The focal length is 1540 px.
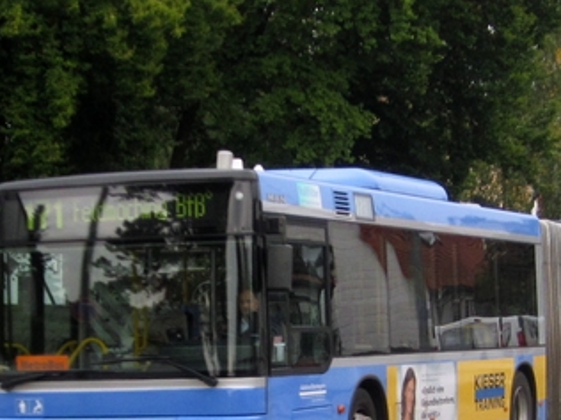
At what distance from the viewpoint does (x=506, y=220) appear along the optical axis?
61.2 ft

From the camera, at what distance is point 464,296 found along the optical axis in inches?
672

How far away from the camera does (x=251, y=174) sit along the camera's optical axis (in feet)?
42.6

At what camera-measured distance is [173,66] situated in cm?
2457

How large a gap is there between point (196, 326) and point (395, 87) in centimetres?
1620

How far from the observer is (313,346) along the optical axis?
13.5 meters

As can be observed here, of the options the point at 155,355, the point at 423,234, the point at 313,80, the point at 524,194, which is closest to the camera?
the point at 155,355

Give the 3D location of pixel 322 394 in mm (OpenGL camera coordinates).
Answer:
(367, -1619, -13615)

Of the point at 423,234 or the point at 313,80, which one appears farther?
the point at 313,80

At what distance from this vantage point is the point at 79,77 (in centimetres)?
2170

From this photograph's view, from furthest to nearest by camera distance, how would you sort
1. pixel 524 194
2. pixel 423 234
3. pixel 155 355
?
pixel 524 194 → pixel 423 234 → pixel 155 355

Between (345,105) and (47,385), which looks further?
(345,105)

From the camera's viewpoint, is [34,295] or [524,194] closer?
[34,295]

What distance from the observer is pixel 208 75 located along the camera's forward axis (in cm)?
2553

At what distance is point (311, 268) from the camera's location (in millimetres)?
13797

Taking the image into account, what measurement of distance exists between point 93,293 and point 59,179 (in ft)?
3.64

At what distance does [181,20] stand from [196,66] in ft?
7.65

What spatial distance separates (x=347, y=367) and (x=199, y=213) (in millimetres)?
2306

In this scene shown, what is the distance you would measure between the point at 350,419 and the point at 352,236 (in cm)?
173

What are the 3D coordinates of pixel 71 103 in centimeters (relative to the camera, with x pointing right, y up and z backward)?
(-287, 147, -2131)

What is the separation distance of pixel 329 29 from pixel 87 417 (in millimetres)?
14222

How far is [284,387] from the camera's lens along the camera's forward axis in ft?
42.5

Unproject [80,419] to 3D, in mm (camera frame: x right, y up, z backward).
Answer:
(-1661, -1741, -12958)
